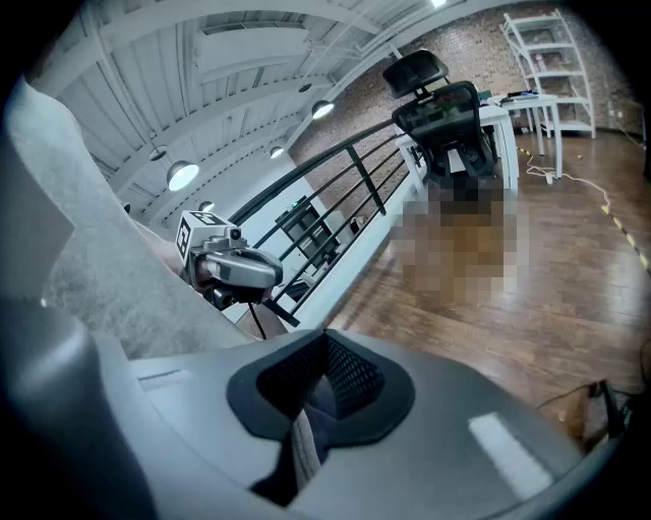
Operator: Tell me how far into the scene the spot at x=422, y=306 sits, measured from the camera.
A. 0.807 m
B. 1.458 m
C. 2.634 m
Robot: A
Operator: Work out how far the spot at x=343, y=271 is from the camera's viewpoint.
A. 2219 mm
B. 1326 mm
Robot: B
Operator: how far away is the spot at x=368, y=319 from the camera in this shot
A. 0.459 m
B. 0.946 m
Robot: B
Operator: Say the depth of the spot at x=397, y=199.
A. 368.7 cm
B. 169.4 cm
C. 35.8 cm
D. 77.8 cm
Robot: B
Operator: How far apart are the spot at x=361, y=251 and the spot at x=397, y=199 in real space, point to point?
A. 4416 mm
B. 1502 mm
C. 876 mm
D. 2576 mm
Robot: C
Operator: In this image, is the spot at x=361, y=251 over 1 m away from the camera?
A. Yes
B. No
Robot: A
